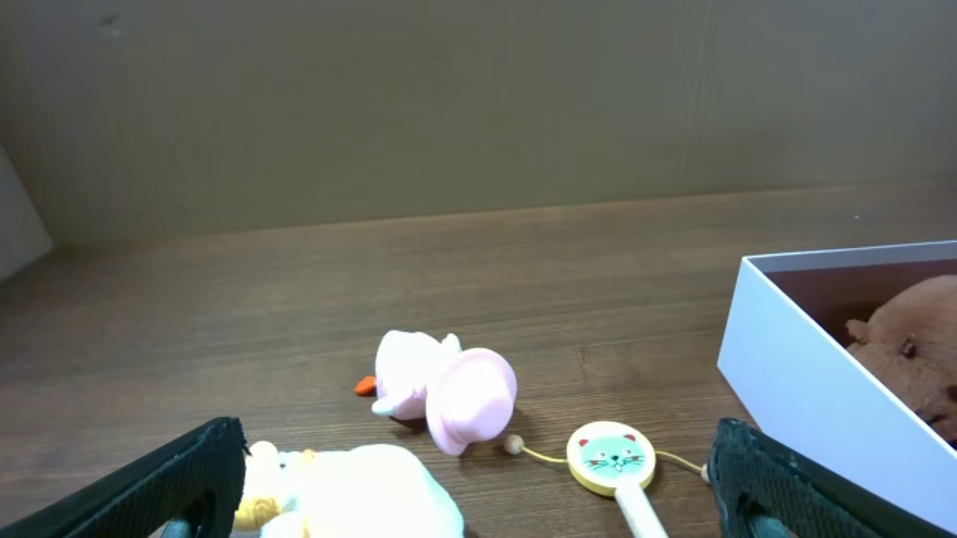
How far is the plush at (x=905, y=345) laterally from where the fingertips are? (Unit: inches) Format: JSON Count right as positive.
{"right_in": 9.4}
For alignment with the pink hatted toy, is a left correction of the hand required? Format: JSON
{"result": true}
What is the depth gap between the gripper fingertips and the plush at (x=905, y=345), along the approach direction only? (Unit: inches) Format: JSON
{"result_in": 6.1}
